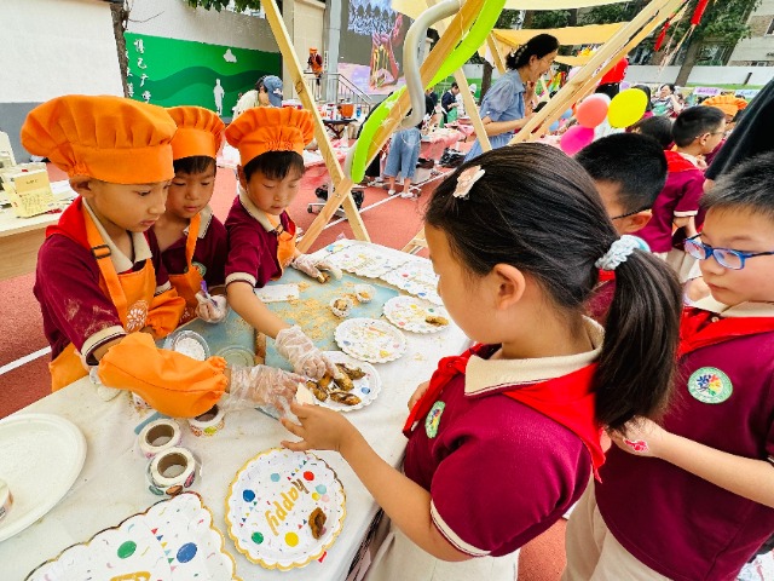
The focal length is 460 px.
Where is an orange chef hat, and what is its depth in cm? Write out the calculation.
Pixel: (103, 138)
Edges: (23, 125), (171, 149)
Apparent size = √((171 - 23)² + (149 - 125)²) = 150 px
True size ≈ 26.7 cm
Distance = focal length · true size / apparent size = 460 · 26.7 / 150 = 81.9 cm
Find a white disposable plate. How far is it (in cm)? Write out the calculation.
Pixel: (360, 384)
Edges: (353, 409), (354, 358)
Apparent size = √((354 - 353)² + (409 - 358)²) = 51 px
True size ≈ 10.9 cm
Distance = focal length · true size / apparent size = 460 · 10.9 / 51 = 98.3 cm
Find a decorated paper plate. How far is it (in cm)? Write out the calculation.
Pixel: (284, 508)
Edges: (248, 558), (321, 459)
Apparent size = √((321 - 248)² + (558 - 459)²) = 123 px
True size ≈ 19.3 cm
Distance = focal length · true size / apparent size = 460 · 19.3 / 123 = 72.2 cm
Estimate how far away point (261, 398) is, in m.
0.88
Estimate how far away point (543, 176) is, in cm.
58.4
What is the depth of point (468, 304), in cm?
64.5
